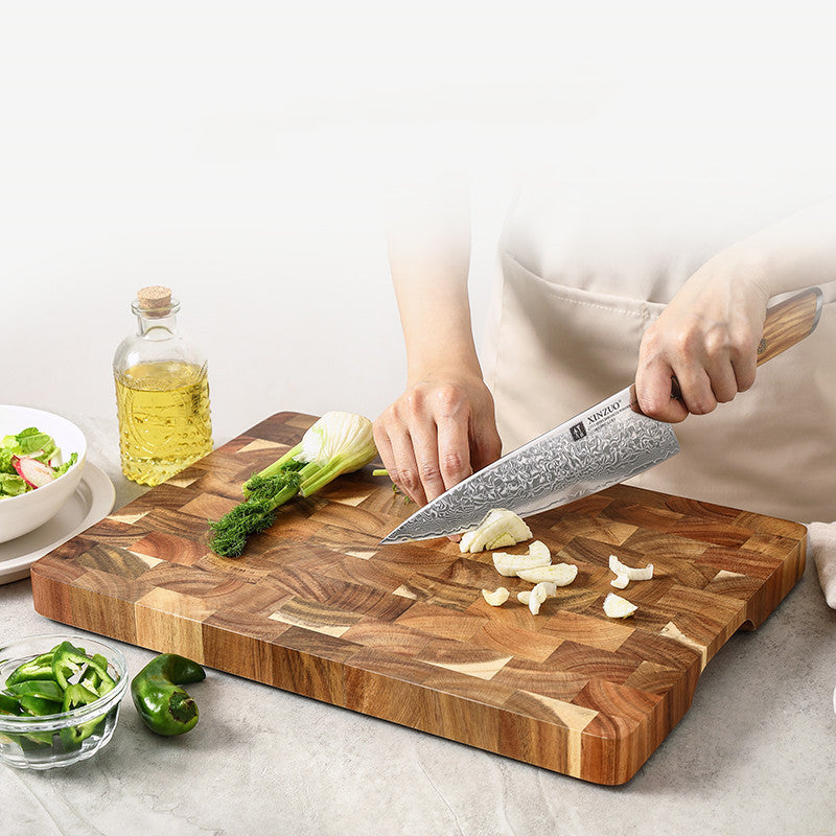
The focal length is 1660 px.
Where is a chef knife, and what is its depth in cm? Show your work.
Location: (584, 447)
Opposite edges: (380, 541), (819, 316)
Apparent size = sqrt((819 - 380)^2 + (541 - 316)^2) = 493 px
Actual size: about 33.5 cm
Depth = focal length * actual size / apparent size = 1660 * 33.5 / 493 = 112.8 cm
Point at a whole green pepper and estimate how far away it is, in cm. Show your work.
Location: (166, 694)
Opposite edges: (164, 734), (169, 653)
Apparent size = sqrt((169 - 164)^2 + (734 - 653)^2) = 81 px
Actual size: about 4.7 cm
Depth = focal length * actual size / apparent size = 1660 * 4.7 / 81 = 96.3 cm
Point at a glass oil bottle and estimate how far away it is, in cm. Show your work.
Location: (159, 394)
Opposite edges: (155, 285), (163, 480)
Apparent size = sqrt((163 - 155)^2 + (480 - 285)^2) = 195 px
Actual size: about 14.7 cm
Depth = focal length * actual size / apparent size = 1660 * 14.7 / 195 = 125.1 cm
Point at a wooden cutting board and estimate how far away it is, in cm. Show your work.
Location: (434, 606)
Opposite edges: (31, 570), (752, 627)
Apparent size = sqrt((752 - 31)^2 + (627 - 570)^2) = 723 px
Actual size: about 45.8 cm
Depth = focal length * actual size / apparent size = 1660 * 45.8 / 723 = 105.2 cm
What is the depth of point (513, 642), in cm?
100.7
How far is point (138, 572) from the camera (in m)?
1.090
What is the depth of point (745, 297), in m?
1.127
